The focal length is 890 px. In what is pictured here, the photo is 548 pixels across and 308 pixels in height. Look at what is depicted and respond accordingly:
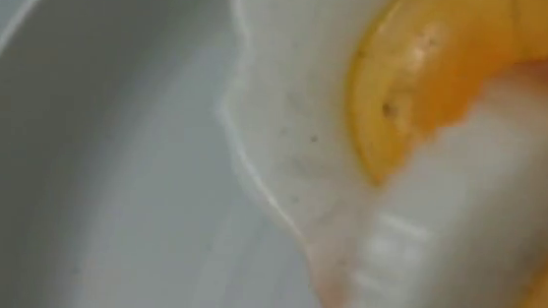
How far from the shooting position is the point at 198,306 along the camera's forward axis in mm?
146

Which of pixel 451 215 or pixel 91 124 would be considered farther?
pixel 91 124

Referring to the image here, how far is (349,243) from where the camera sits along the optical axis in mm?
119

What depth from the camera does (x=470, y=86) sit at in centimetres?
11.7

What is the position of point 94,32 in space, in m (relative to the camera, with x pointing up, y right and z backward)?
(0.018, -0.026, -0.135)

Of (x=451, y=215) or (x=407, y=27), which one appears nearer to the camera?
(x=451, y=215)

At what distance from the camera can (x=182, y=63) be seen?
0.140m

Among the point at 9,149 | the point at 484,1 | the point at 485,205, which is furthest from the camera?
the point at 9,149

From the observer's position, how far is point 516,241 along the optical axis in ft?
0.300

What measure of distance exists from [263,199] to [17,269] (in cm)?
4.5

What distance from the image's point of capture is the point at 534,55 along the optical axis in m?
0.116

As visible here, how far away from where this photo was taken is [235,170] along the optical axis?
0.437 ft

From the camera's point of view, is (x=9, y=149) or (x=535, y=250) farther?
(x=9, y=149)

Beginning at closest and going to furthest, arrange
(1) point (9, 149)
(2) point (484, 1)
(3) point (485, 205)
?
1. (3) point (485, 205)
2. (2) point (484, 1)
3. (1) point (9, 149)

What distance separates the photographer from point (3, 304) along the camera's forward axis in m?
0.149

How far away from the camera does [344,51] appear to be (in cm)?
12.5

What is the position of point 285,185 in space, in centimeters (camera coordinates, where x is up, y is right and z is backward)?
(-0.4, 0.2, -12.7)

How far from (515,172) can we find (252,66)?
5.1cm

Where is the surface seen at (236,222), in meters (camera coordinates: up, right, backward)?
(-0.011, -0.006, -0.142)

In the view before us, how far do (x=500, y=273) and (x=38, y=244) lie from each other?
0.274ft

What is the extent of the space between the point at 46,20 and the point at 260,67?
3.0cm

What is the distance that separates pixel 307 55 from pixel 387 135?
0.017 m

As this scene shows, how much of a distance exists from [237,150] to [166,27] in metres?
0.022
